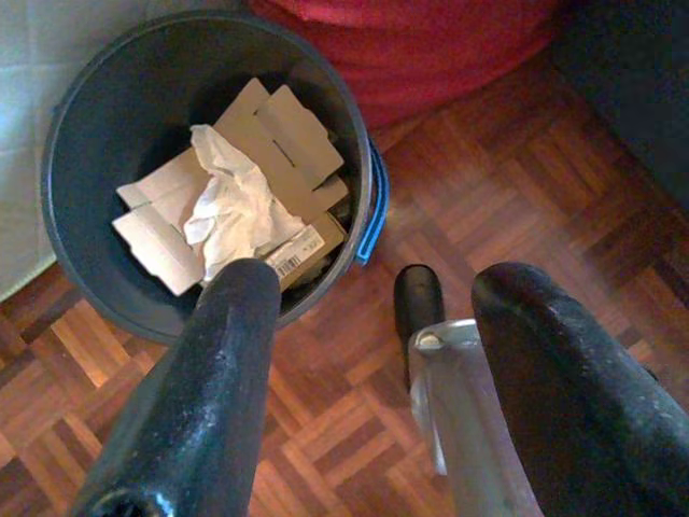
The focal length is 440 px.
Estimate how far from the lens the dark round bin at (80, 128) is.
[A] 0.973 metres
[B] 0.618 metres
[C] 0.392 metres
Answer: [C]
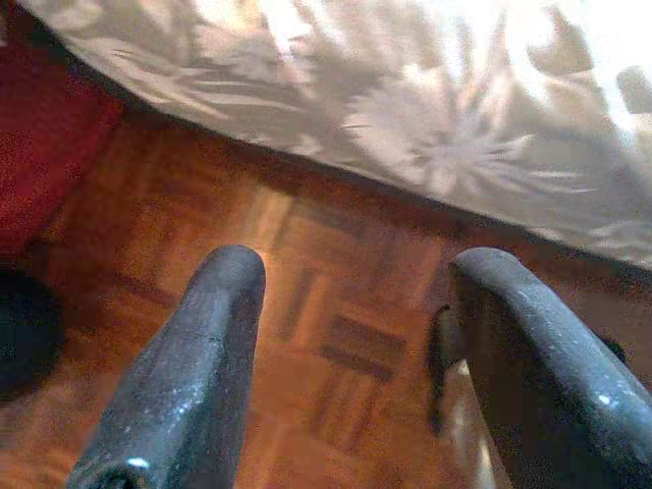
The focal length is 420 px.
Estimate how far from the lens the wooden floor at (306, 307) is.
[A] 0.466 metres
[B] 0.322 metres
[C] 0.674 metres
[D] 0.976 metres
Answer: [C]
